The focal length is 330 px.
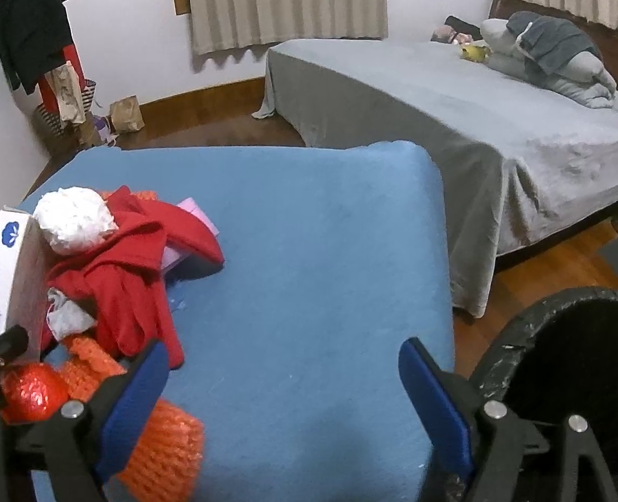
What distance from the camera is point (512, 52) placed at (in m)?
1.212

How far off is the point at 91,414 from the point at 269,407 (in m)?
0.122

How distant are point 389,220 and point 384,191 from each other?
0.052 m

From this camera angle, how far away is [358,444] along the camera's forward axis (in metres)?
0.149

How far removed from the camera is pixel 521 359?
15.7 centimetres

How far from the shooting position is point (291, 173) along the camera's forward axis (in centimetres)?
36.1

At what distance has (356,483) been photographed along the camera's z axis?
13.3 cm

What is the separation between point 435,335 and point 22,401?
0.261m

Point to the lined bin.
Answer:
[604,389]

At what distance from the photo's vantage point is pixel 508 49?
123.4 centimetres

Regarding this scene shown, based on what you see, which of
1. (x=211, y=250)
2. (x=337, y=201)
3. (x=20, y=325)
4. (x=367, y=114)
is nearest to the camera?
(x=20, y=325)

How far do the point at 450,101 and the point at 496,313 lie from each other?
58.5 centimetres

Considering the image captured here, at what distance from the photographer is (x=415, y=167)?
1.234 ft

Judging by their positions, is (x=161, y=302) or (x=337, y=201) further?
(x=337, y=201)

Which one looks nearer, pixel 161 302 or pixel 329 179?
pixel 161 302

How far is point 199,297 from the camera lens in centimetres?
23.0

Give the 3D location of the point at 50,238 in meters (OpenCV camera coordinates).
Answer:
(-0.156, -0.009, 0.153)

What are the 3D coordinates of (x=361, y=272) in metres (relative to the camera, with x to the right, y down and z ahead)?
(0.039, 0.016, 0.245)
